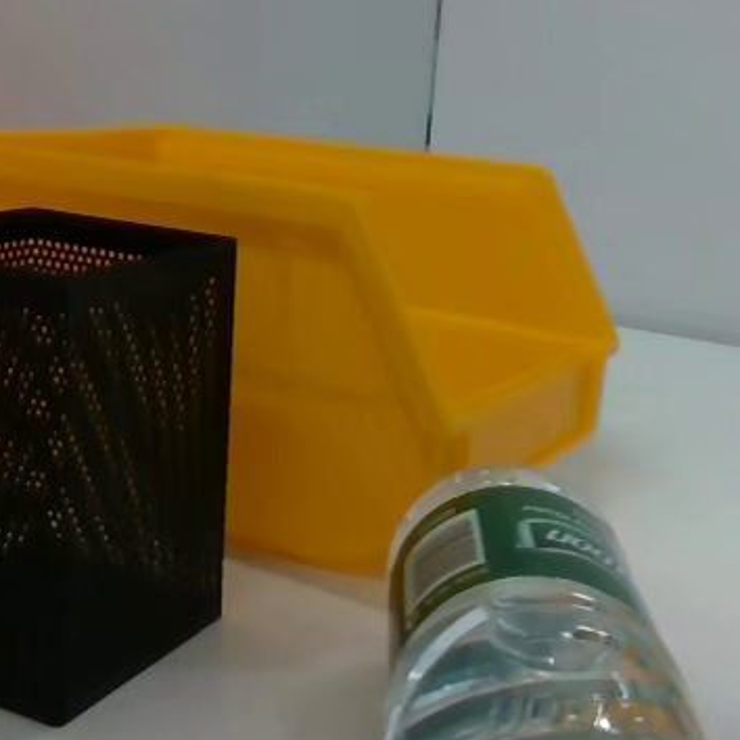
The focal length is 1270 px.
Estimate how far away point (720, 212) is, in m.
0.763
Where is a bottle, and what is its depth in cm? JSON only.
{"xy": [538, 705], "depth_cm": 22.0}
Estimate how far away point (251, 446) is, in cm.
39.9
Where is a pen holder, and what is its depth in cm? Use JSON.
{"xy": [32, 360], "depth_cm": 28.7}
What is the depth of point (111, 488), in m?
0.306
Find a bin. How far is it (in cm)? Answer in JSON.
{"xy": [442, 247], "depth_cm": 48.6}
